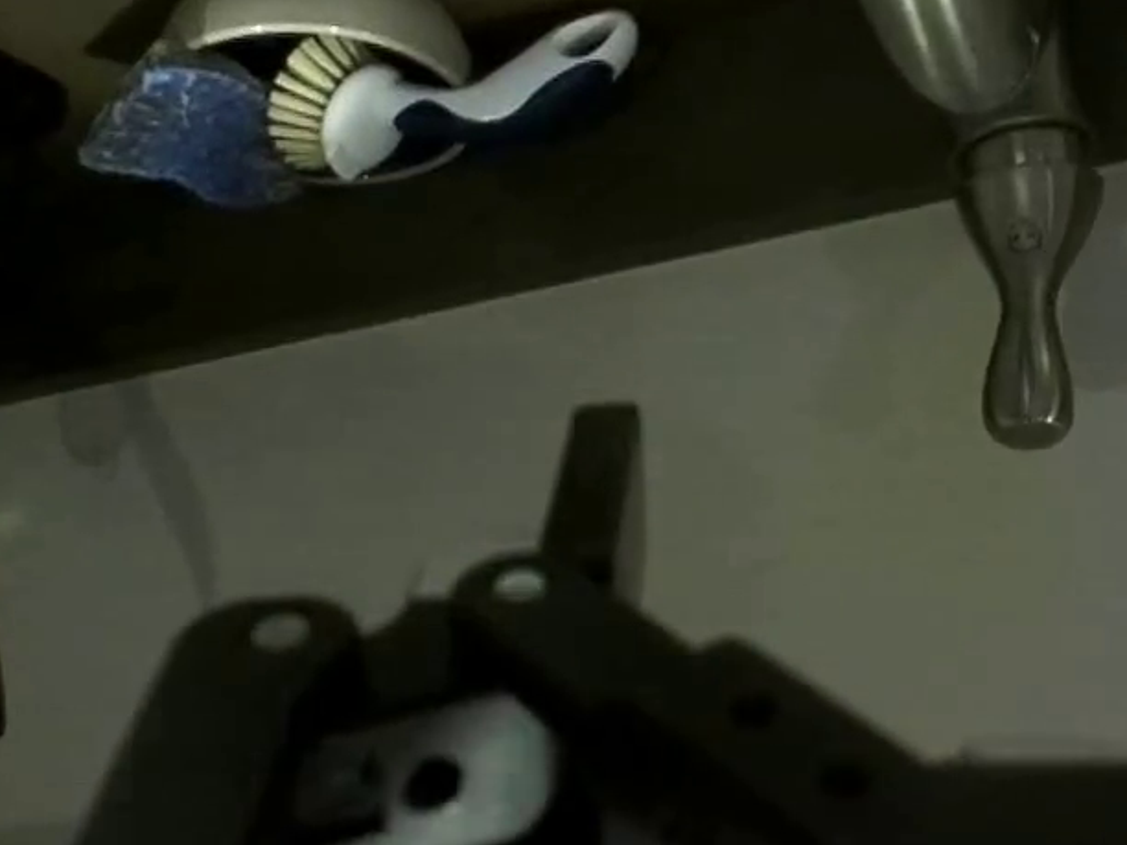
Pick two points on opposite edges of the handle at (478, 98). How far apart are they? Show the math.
True size: about 12.9 cm
Edges: (324, 134), (629, 64)
Size in pixels = sqrt((629 - 324)^2 + (134 - 64)^2) = 313 px
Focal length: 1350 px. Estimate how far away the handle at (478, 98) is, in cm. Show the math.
Distance = focal length * true size / size in pixels = 1350 * 12.9 / 313 = 55.6 cm
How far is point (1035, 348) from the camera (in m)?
0.40
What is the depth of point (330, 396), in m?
0.64
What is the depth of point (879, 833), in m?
0.08
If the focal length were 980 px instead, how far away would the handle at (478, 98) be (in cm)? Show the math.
Distance = focal length * true size / size in pixels = 980 * 12.9 / 313 = 40.4 cm
